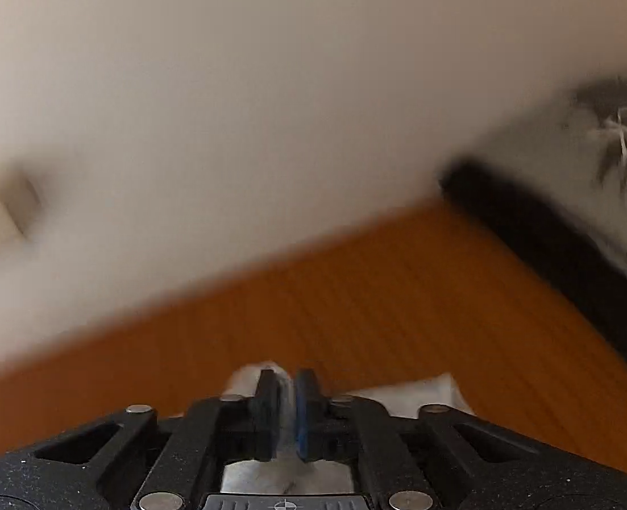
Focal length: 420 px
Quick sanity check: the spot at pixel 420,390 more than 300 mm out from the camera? nope
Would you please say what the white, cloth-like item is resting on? The white, cloth-like item is resting on the brown wooden surface.
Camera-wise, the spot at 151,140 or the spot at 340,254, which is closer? the spot at 151,140
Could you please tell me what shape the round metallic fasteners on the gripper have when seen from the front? Round, like small discs.
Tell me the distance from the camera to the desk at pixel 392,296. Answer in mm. 214 mm
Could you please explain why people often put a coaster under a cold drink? A coaster catches the moisture that forms on the glass, so it doesn't leave a mark on the furniture.
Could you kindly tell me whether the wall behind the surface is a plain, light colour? Yes, it is.
